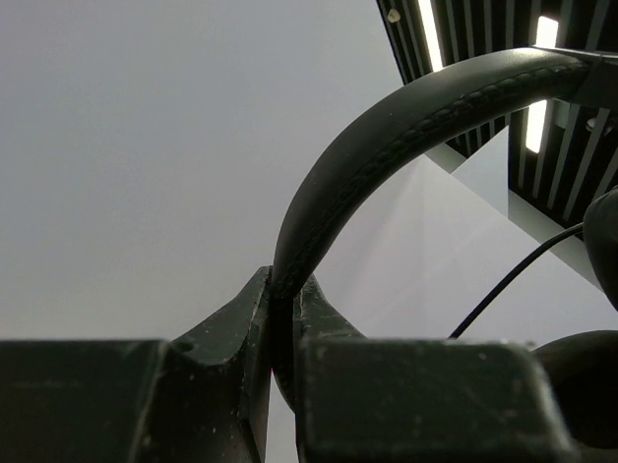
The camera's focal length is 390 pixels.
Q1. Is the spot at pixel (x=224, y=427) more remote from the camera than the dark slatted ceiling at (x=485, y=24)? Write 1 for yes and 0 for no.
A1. 0

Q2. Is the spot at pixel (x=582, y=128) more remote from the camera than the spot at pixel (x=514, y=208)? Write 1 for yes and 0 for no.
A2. 0

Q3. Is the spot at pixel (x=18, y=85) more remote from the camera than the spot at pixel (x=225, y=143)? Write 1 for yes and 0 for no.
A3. 0

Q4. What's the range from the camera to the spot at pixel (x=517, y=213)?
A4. about 4.05 m

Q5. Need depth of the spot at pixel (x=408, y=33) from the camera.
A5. about 3.92 m

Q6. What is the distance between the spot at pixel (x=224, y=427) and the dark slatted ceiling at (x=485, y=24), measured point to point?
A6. about 3.91 m

